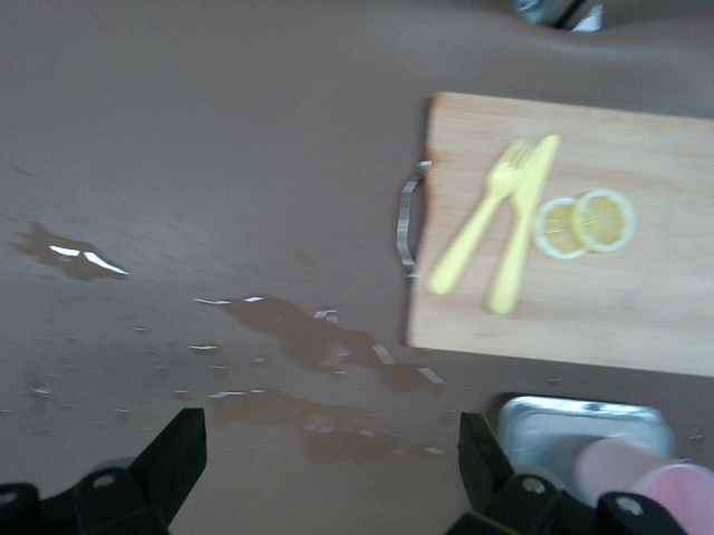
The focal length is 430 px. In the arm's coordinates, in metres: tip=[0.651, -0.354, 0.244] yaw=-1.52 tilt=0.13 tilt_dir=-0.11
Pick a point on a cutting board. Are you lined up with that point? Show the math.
Cutting board: pixel (633, 307)
Where the gripper would land: (345, 347)
Offset right in the image ≈ 0.269 m
Offset up in the image ≈ 0.033 m
Image right, in the arm's axes = (cos(yaw), sin(yaw)) = (cos(-1.52), sin(-1.52)) = (0.051, -0.999)
Image up, in the arm's axes = (-sin(yaw), cos(yaw)) = (0.999, 0.051)
Move = offset right × image right + offset up × image up = 0.269 × (0.051, -0.999) + 0.033 × (0.999, 0.051) = (0.047, -0.267) m
Goal = tip + move = (0.651, -0.354) + (0.047, -0.267) = (0.698, -0.621) m
Length of the move = √(0.047² + (-0.267)²) = 0.271 m
Lined up (within 0.02 m)? 0.271 ≥ 0.02, so no
